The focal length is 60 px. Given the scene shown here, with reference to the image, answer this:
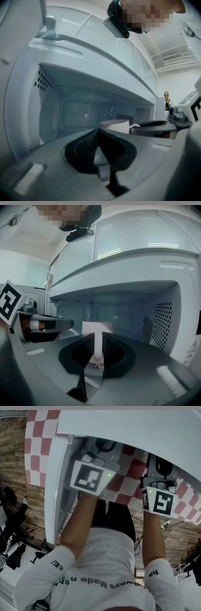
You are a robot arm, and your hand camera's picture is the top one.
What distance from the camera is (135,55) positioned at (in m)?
1.00

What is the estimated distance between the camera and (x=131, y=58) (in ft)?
2.90

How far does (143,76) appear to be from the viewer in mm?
1129

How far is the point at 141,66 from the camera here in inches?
44.40
